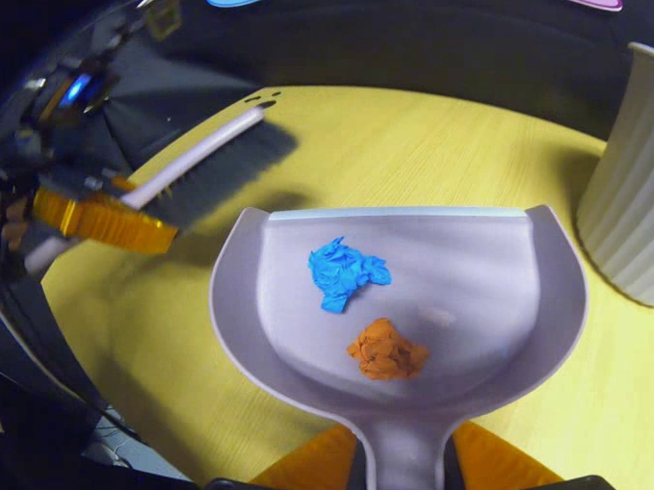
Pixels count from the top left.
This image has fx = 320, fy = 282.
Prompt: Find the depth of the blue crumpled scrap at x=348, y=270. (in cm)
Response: around 19 cm

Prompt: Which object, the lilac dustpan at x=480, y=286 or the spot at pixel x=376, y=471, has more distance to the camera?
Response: the lilac dustpan at x=480, y=286

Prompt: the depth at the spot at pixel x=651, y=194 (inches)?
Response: around 4 in

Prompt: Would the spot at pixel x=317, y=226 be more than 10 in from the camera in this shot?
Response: no

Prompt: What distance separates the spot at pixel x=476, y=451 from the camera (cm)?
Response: around 8 cm

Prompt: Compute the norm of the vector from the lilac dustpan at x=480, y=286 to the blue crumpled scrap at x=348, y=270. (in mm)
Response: around 85 mm

